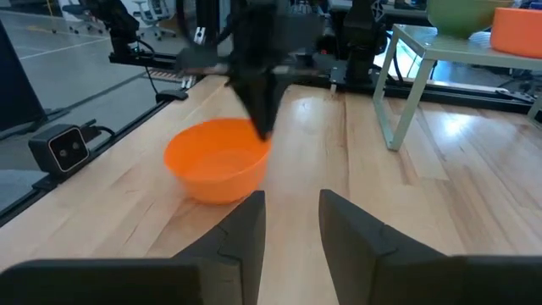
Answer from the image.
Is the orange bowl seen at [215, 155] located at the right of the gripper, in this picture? No
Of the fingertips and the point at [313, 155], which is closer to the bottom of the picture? The fingertips
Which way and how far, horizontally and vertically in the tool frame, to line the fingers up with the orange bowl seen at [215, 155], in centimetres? Left by 8.4 cm and down by 7.9 cm
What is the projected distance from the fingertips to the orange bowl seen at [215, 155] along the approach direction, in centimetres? ~25.9 cm
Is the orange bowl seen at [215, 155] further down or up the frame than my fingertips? Up
